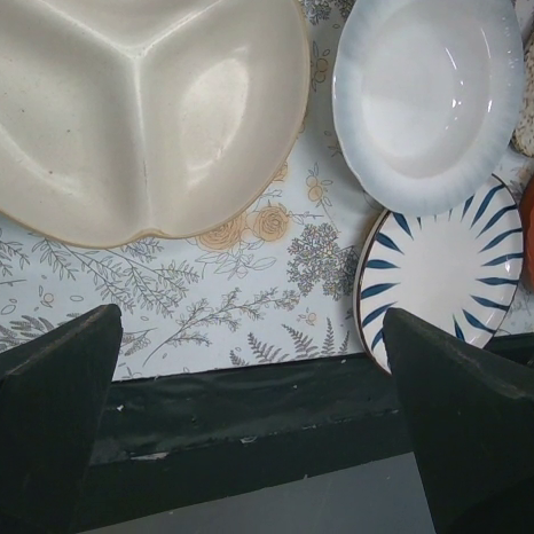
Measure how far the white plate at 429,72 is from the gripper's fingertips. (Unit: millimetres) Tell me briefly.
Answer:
Close to 291 mm.
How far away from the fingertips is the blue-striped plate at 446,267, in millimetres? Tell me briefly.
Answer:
Approximately 323 mm.
